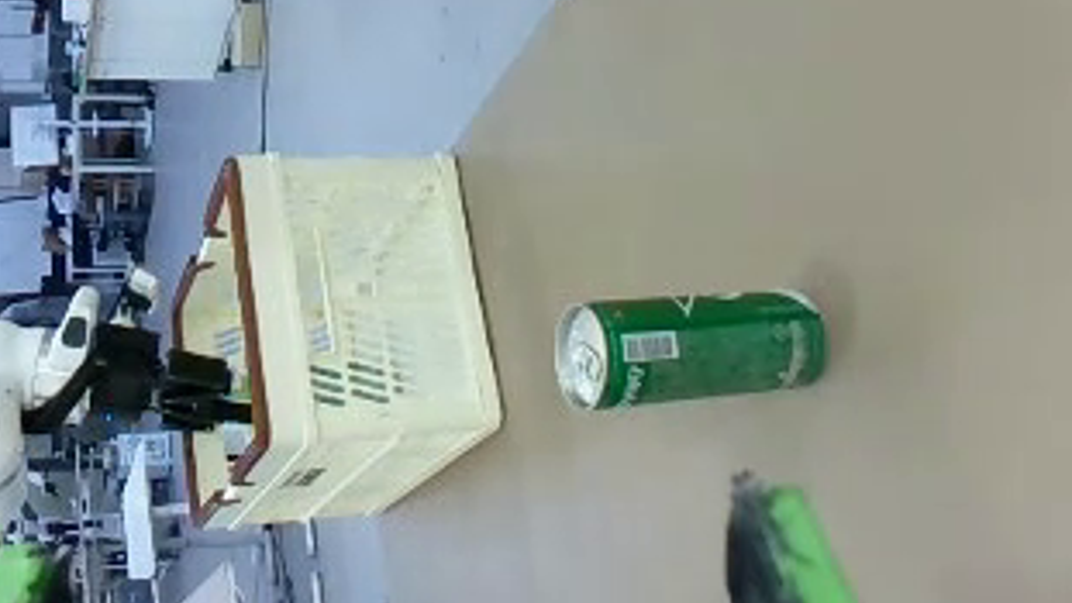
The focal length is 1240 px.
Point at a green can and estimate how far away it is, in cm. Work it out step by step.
Position in the image: (629, 353)
Edge pixels: (688, 296), (693, 396)
Apparent span = √((693 - 688)² + (396 - 296)²) = 100 px
Physical span ≈ 4.8 cm
Distance from the camera = focal length · physical span / apparent span = 1240 · 4.8 / 100 = 59.5 cm
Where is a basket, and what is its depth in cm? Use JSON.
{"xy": [329, 291], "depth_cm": 99.6}
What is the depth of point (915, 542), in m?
0.543
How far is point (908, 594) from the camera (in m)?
0.544
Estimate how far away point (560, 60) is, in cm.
89.3
